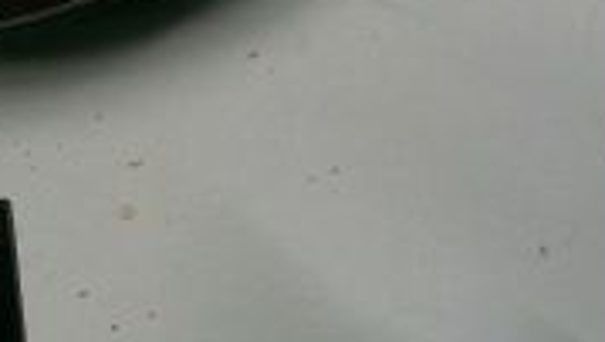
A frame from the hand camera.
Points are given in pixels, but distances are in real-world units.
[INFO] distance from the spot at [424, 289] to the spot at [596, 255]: 3.2 centimetres
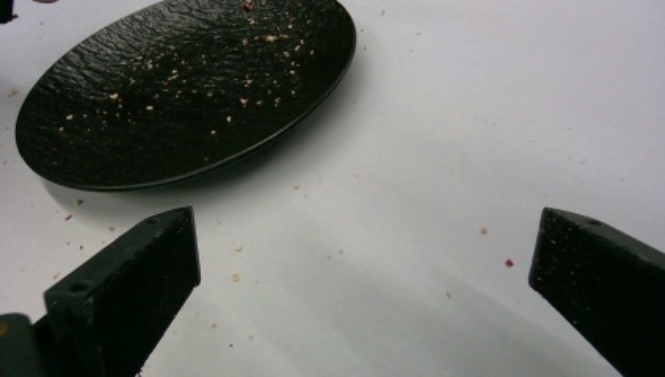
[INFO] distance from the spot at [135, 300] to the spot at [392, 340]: 8.5 centimetres
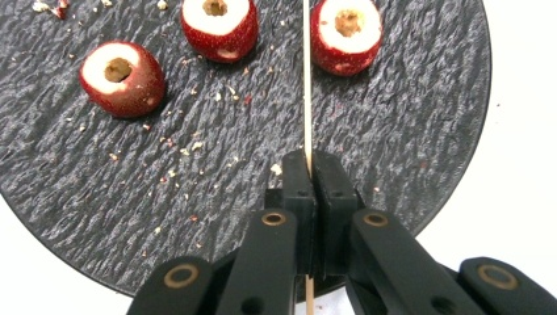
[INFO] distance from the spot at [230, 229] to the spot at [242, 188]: 1.7 centimetres
